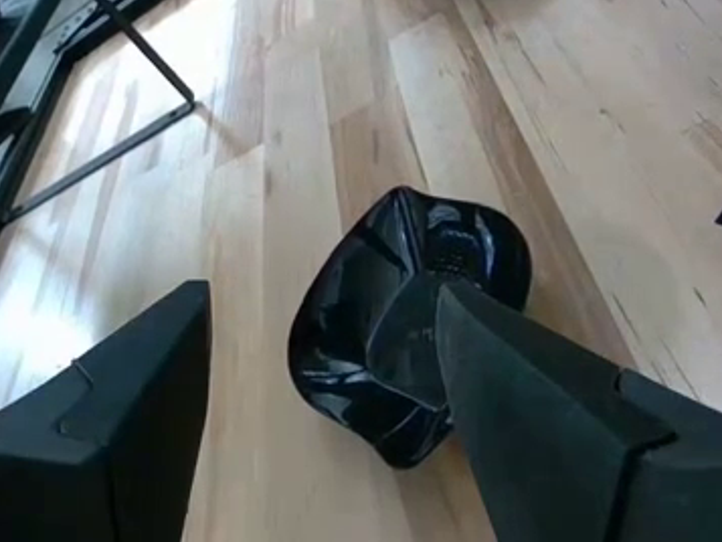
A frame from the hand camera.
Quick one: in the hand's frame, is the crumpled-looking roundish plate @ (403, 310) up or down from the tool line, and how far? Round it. 6 centimetres down.
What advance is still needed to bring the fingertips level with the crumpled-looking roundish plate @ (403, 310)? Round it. 12 centimetres.
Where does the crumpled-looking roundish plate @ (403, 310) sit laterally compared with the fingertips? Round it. 4 centimetres right.
